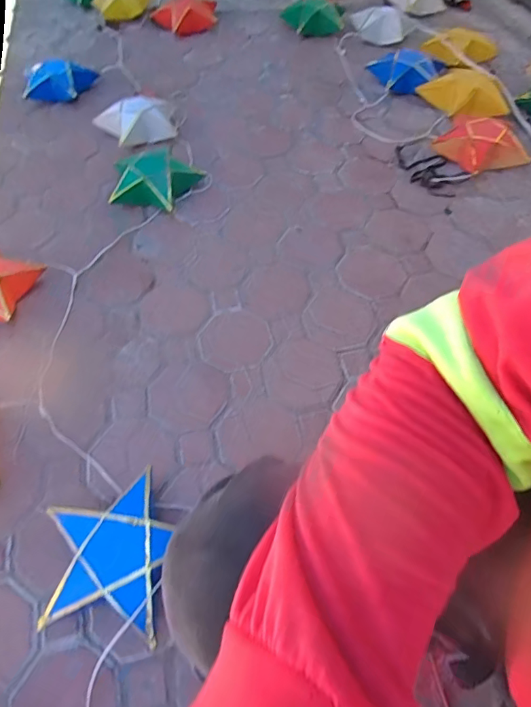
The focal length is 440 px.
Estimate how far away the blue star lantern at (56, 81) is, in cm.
142.8
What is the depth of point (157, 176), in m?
1.10
